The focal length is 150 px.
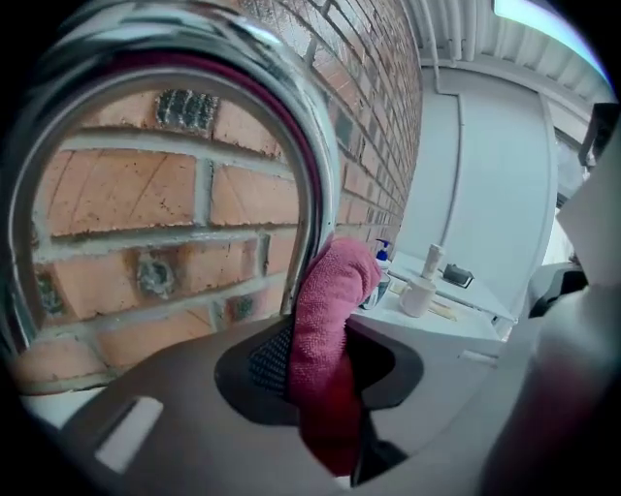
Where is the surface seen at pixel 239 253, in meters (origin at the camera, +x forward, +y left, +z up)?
(0.130, 0.069, -0.007)

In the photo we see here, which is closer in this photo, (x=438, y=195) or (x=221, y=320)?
(x=221, y=320)

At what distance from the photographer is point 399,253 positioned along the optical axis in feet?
3.592

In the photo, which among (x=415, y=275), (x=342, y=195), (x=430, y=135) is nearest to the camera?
(x=342, y=195)

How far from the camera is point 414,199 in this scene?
40.90 inches

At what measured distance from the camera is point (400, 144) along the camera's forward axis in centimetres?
45.0

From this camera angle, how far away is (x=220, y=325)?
13.6cm

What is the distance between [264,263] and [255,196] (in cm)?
7.4

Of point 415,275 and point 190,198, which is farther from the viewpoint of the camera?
point 415,275

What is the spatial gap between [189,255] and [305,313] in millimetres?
97

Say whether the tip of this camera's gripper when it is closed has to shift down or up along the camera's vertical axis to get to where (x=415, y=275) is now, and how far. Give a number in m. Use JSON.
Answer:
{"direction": "down", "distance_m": 0.110}

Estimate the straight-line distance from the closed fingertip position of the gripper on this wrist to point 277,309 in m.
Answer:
0.122

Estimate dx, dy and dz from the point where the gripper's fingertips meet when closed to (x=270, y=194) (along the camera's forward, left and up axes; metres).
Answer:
(0.025, 0.048, 0.103)

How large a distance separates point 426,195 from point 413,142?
0.465 metres

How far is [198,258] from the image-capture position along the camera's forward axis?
0.330ft

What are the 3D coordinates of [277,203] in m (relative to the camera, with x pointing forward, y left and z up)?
(0.146, 0.035, 0.043)

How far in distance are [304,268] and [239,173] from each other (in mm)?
91

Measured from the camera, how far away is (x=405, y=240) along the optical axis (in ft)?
3.711

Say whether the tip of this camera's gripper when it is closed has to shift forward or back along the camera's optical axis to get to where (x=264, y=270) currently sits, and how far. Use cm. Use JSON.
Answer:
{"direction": "forward", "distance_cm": 5.4}

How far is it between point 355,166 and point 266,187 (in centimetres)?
18.8

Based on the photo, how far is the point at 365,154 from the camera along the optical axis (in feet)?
0.838

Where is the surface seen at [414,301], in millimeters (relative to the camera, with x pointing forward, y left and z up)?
(327, -271, -149)

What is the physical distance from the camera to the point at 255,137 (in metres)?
0.101

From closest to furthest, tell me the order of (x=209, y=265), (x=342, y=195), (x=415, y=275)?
(x=209, y=265) → (x=342, y=195) → (x=415, y=275)

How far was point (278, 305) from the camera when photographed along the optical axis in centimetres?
20.8

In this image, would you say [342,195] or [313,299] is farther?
[342,195]

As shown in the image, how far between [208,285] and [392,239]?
110.4cm
